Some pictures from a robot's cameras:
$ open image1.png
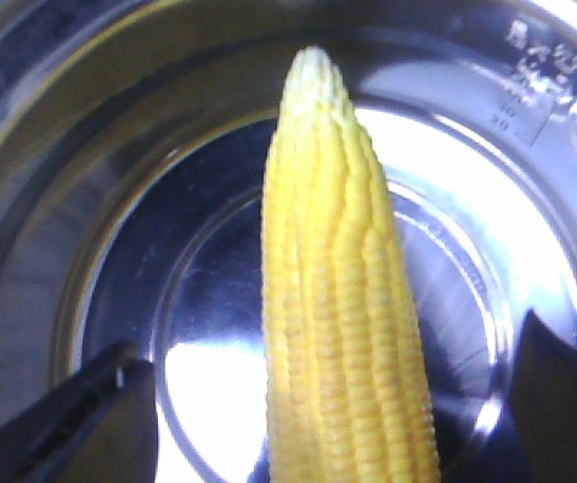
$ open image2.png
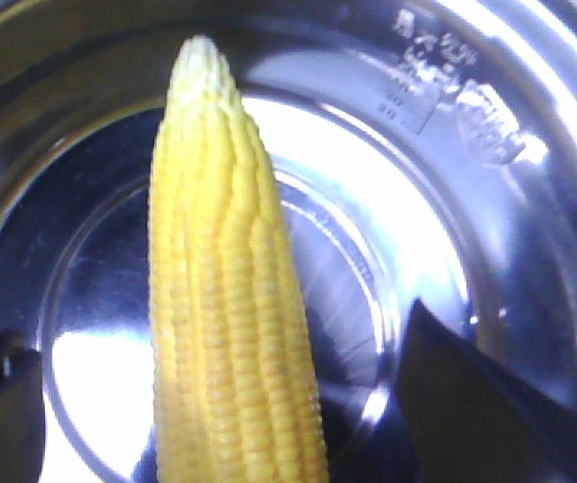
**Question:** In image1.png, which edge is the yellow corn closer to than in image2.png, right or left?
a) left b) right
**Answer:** b) right

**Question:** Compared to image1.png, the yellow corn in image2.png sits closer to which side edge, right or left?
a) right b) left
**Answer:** b) left

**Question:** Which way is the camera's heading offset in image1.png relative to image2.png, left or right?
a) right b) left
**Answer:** b) left

